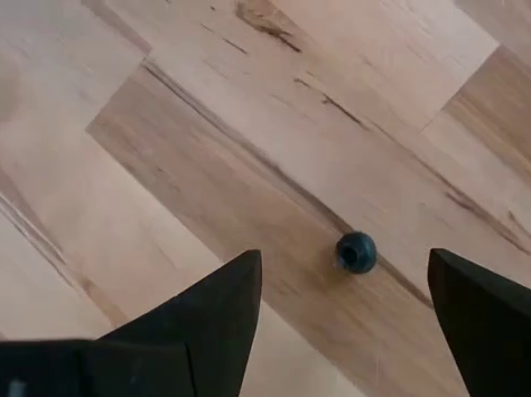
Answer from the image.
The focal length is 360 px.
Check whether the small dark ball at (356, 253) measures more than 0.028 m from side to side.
No
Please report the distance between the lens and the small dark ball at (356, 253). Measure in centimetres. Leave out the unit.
12.6
